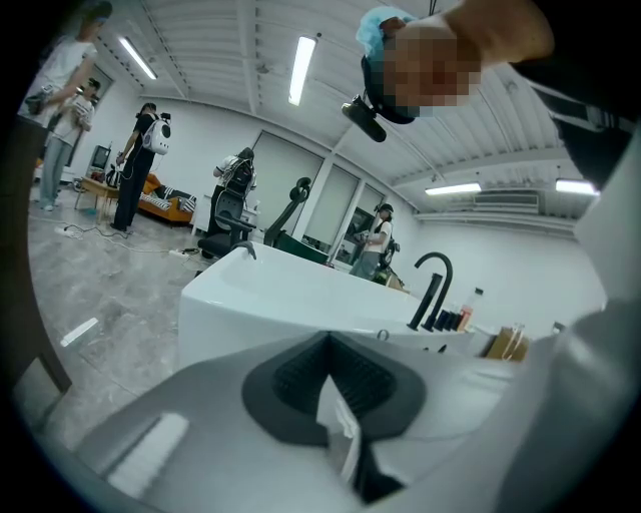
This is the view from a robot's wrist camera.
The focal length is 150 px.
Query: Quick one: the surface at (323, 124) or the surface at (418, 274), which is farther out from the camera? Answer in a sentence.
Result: The farther one is the surface at (418, 274).
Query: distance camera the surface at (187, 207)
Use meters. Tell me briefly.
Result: Somewhere near 2.07m.
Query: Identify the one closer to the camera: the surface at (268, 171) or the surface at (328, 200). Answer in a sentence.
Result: The surface at (268, 171) is closer.
